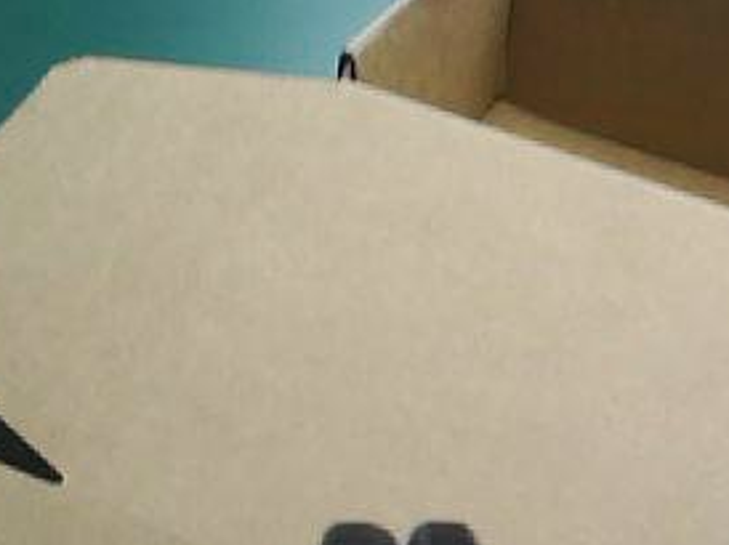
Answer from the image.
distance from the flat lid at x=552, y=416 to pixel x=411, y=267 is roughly 7 cm
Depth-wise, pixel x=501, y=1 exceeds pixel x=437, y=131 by 17 cm.
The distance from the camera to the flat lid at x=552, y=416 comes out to 39 cm.
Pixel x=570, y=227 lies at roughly 43 cm from the camera.
